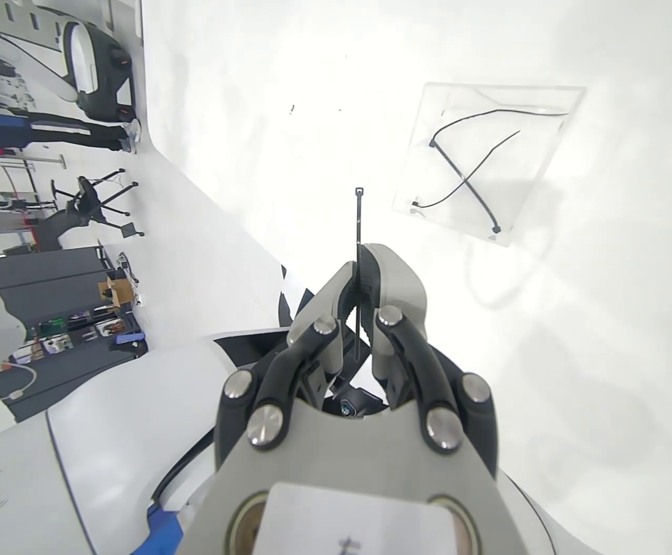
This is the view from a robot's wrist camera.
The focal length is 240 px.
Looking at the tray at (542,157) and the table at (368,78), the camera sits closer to the tray.
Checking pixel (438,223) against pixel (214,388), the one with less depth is pixel (438,223).
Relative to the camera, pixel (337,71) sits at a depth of 9 inches.
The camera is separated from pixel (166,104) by 19 inches.
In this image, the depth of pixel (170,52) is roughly 17 inches.
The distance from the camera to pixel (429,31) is 7 inches.
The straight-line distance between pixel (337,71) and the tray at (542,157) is 8 inches.
